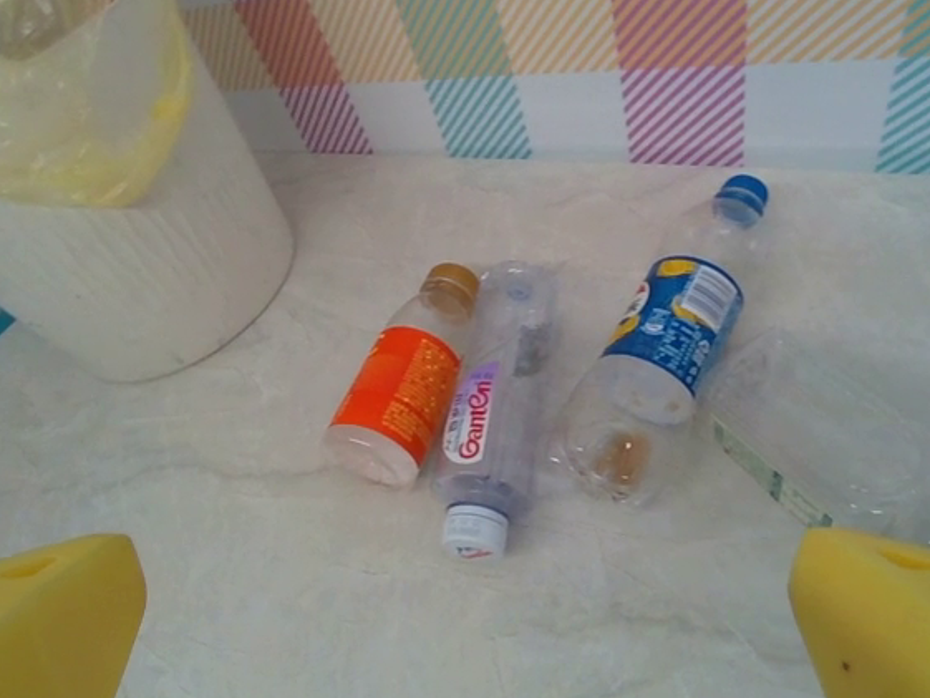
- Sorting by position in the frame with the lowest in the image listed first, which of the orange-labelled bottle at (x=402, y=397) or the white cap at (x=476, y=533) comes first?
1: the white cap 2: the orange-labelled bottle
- 1
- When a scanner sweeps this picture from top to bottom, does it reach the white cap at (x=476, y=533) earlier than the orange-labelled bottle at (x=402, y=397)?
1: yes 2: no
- 2
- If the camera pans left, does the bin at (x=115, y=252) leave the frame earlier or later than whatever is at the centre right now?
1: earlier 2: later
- 2
